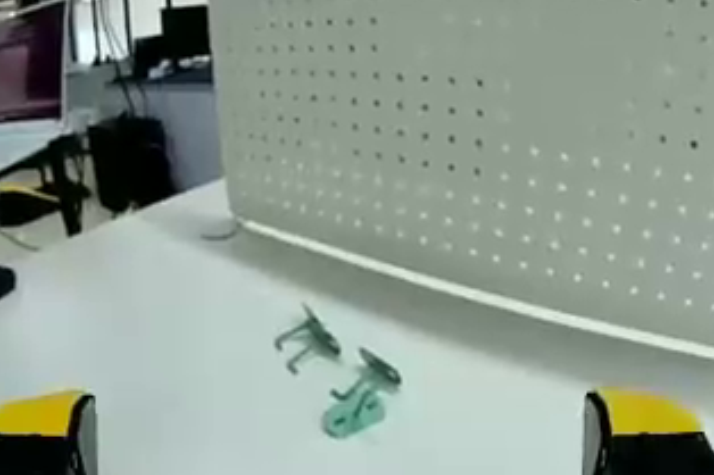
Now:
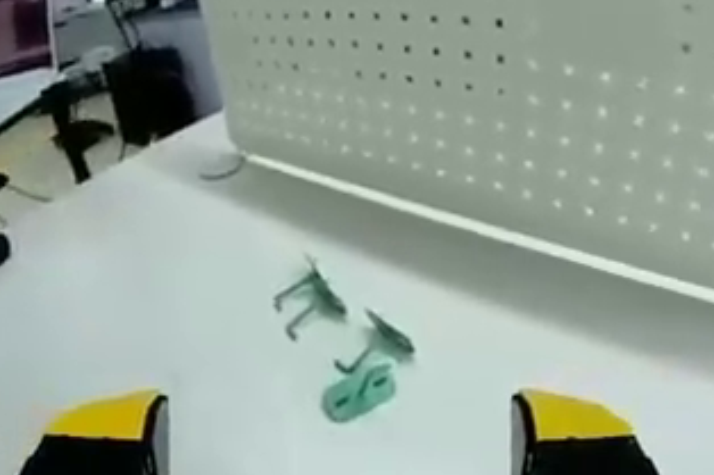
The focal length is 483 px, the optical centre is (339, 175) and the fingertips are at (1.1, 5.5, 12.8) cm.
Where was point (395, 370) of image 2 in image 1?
[384, 397]
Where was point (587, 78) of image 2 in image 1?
[550, 159]
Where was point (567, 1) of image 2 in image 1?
[537, 96]
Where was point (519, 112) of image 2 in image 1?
[492, 188]
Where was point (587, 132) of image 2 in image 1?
[549, 204]
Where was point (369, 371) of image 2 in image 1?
[362, 397]
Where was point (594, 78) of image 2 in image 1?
[556, 158]
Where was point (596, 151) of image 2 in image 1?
[556, 219]
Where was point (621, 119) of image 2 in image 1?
[578, 192]
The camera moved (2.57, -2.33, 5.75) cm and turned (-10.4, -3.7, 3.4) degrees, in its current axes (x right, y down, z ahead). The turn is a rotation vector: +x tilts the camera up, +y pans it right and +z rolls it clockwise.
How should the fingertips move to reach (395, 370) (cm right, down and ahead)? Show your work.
In image 1: (384, 397)
Lens distortion: too large to triangulate
Depth by eye ≈ 28.4 cm
Right of the camera ≈ 3.5 cm
Down from the camera ≈ 12.2 cm
Offset = (right, down, depth) − fingertips = (3.5, 12.2, 28.4) − (1.1, 5.5, 12.8) = (2.4, 6.7, 15.6) cm
Between the fingers? no
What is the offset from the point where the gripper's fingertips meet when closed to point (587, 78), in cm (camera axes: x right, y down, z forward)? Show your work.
In image 1: (550, 159)
Lens distortion: too large to triangulate
Depth by eye ≈ 27.8 cm
Right of the camera ≈ 16.1 cm
Down from the camera ≈ -6.3 cm
Offset = (right, down, depth) − fingertips = (16.1, -6.3, 27.8) − (1.1, 5.5, 12.8) = (15.0, -11.8, 15.0) cm
Between the fingers? no
